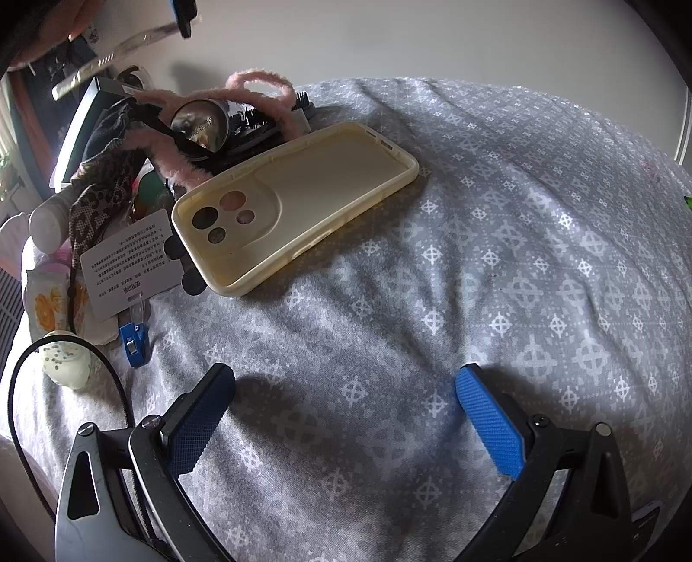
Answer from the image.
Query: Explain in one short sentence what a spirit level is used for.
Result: A spirit level is used to check whether a surface is perfectly horizontal or vertical.
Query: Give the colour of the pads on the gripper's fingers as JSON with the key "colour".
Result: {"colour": "blue"}
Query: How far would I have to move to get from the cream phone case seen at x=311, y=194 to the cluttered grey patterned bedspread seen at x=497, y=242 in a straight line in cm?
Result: 12.1
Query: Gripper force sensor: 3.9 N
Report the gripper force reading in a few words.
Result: 3.9 N
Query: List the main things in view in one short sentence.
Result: There is a phone case, a printed card, a small clip, a fluffy band, a black cable and a patterned cloth, with gripper fingers in front.
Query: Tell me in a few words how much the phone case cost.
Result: Can't tell from the photo.
